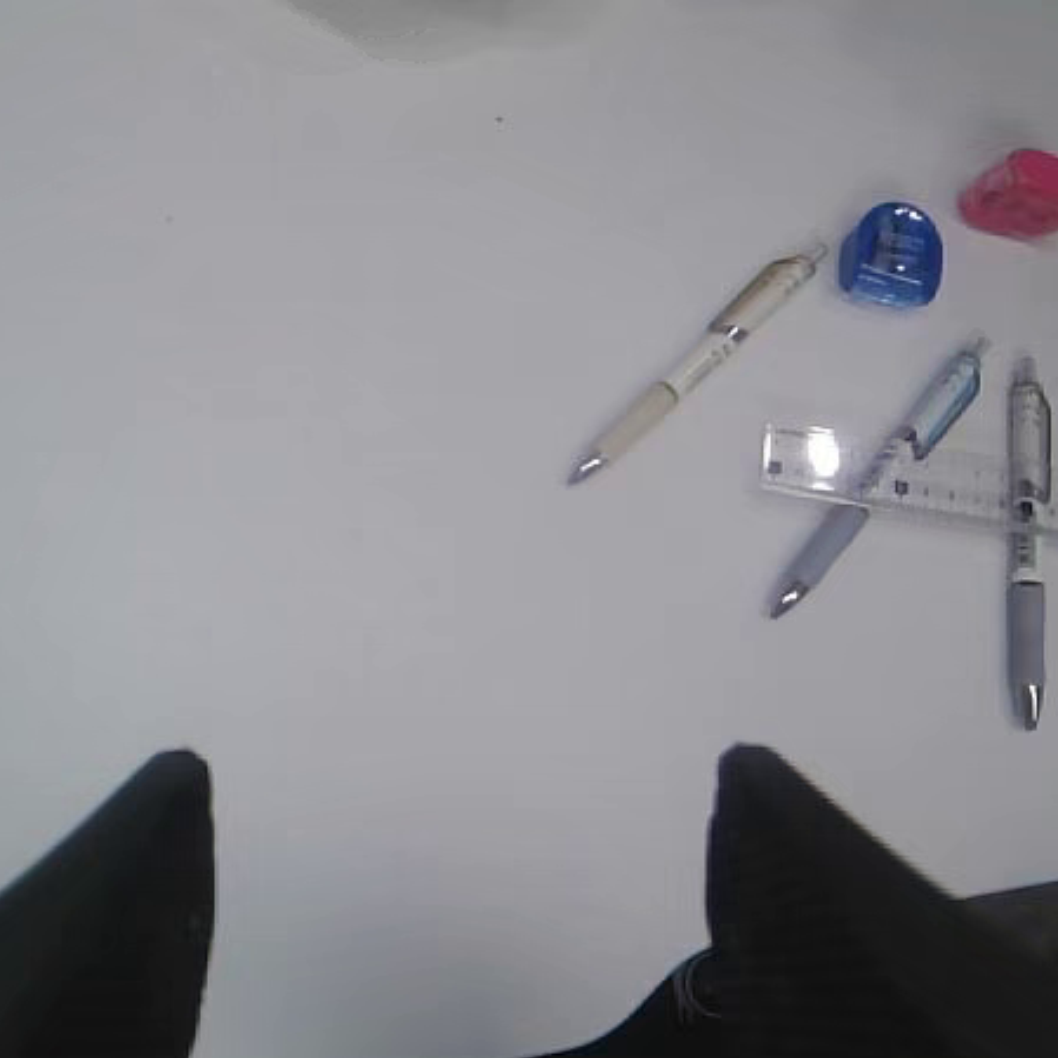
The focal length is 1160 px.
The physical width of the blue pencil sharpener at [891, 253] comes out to 1.5 inches.
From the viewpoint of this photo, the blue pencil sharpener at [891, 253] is 18.4 inches away.
